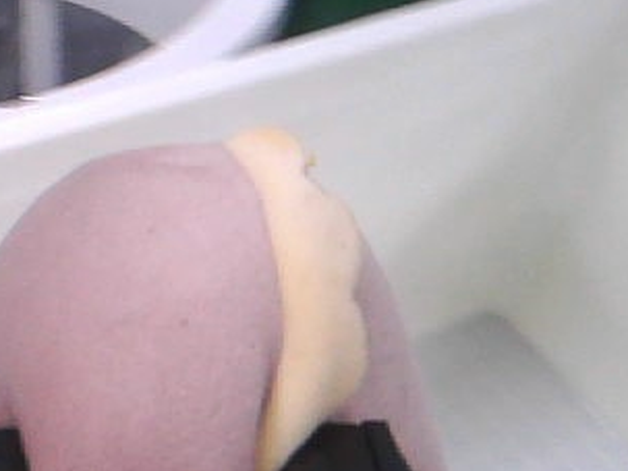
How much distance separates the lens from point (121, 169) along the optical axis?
119mm

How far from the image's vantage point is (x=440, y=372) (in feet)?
1.72

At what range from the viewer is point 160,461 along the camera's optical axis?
94 mm

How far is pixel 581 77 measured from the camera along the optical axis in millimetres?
430

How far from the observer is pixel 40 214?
122 mm

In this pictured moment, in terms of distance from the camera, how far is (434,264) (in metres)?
0.47

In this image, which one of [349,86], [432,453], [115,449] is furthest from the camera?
[349,86]

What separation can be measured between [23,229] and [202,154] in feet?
0.08

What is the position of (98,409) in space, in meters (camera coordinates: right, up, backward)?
(-0.021, -0.017, -0.097)

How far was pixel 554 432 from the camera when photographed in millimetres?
506

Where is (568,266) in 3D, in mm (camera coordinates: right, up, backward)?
(114, -14, -488)

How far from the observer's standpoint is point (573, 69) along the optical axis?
1.385 ft

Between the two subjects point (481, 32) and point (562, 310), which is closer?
point (481, 32)

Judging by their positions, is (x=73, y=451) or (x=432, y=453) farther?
(x=432, y=453)

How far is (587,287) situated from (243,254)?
39.4 cm

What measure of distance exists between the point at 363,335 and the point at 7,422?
39 millimetres

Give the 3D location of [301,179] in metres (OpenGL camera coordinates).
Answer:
(-0.002, 0.007, -0.120)

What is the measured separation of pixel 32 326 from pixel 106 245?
1.2 centimetres

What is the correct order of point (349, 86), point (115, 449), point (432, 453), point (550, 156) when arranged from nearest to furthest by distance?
point (115, 449)
point (432, 453)
point (349, 86)
point (550, 156)

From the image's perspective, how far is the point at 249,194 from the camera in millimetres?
116

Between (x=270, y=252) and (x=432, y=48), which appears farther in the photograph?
(x=432, y=48)

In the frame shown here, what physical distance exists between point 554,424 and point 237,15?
324mm

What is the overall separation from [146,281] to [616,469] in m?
0.43
